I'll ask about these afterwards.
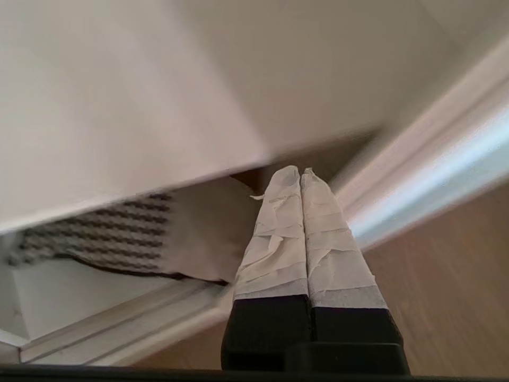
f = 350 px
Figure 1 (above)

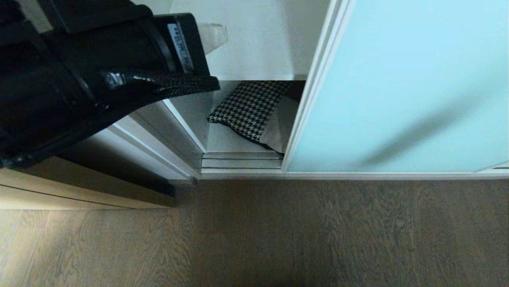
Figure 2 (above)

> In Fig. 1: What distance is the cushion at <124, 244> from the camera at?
approximately 61.9 cm
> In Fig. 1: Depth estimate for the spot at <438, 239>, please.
approximately 111.3 cm
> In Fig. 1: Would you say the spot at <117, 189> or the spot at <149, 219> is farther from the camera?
the spot at <149, 219>
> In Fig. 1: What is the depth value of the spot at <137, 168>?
approximately 27.8 cm
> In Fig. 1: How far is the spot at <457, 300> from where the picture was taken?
approximately 101.8 cm
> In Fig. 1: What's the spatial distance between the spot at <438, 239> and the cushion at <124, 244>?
approximately 97.4 cm
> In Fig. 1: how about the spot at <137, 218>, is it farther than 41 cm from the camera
yes
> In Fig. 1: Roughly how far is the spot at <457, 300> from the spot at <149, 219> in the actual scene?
approximately 93.5 cm
